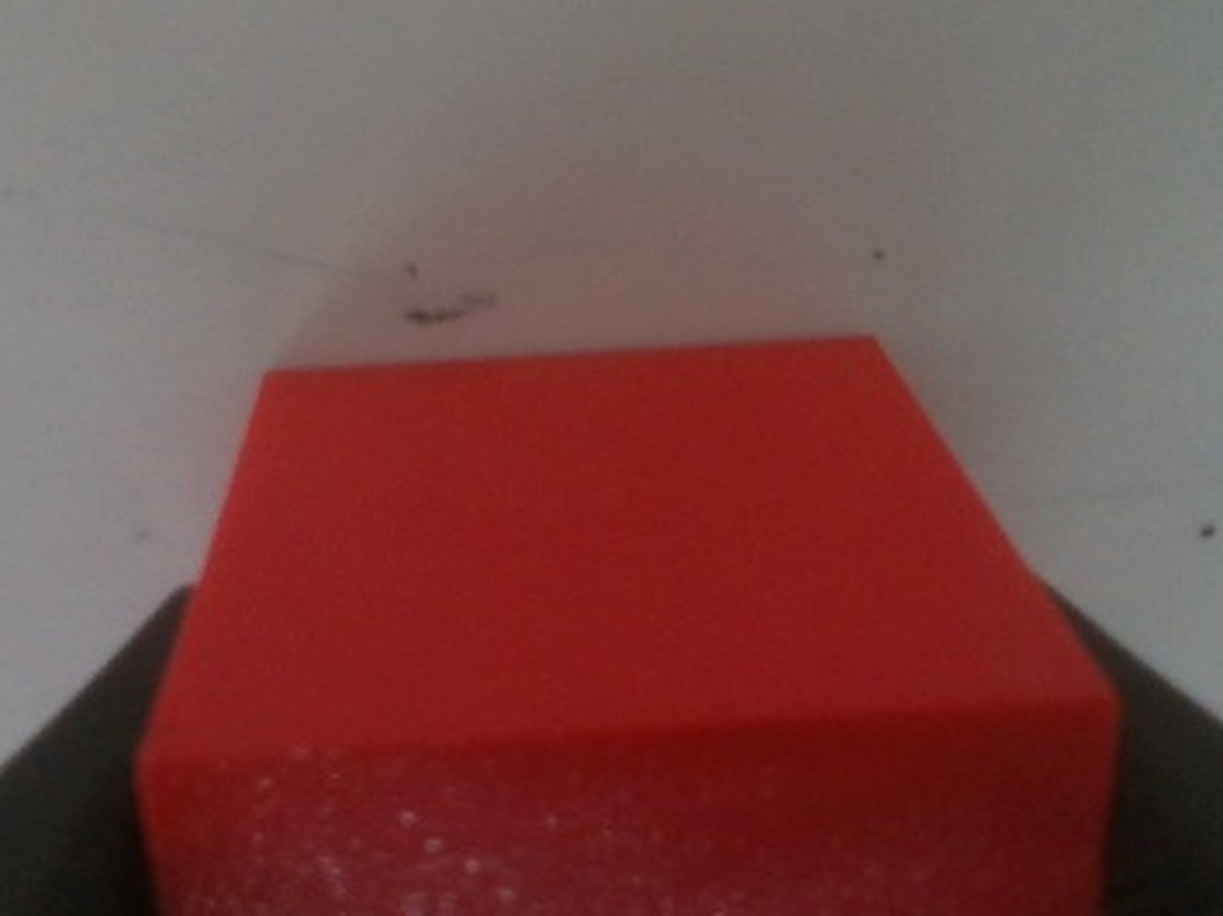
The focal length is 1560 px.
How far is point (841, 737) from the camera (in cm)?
8.3
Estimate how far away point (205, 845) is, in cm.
8.2
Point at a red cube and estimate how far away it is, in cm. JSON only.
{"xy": [630, 661], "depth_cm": 8.7}
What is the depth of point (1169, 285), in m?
0.126
